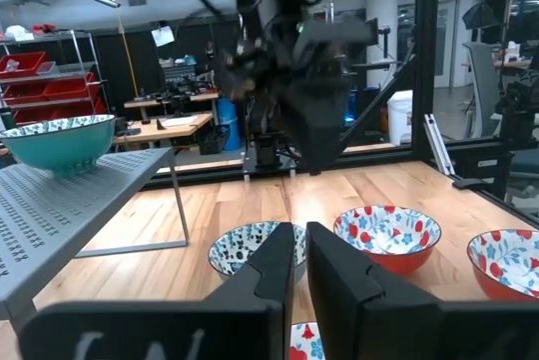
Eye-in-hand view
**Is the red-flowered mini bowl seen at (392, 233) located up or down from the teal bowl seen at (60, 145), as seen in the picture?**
down

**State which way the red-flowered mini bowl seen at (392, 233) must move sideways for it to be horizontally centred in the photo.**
left

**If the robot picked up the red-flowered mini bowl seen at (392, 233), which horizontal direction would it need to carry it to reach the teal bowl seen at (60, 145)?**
left

